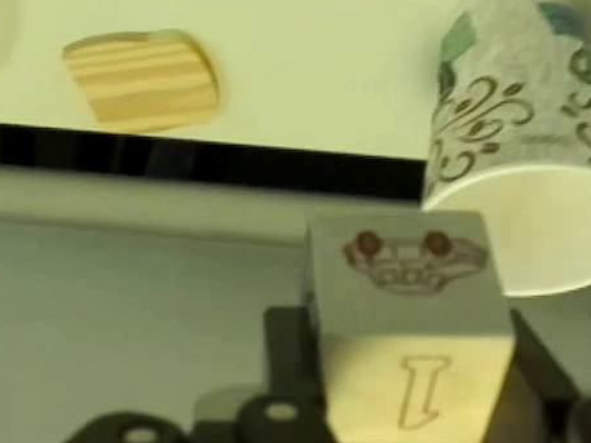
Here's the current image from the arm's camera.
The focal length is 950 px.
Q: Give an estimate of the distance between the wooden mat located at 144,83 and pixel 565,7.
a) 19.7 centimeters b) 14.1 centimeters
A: a)
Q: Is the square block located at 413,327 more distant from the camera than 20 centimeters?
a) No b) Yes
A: a)
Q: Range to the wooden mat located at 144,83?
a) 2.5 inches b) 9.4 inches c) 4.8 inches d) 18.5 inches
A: d)
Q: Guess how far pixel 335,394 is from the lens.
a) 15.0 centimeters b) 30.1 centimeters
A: a)
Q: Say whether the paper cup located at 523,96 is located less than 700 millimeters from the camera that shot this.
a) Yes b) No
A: a)
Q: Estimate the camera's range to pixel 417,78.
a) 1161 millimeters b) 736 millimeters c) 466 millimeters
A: c)
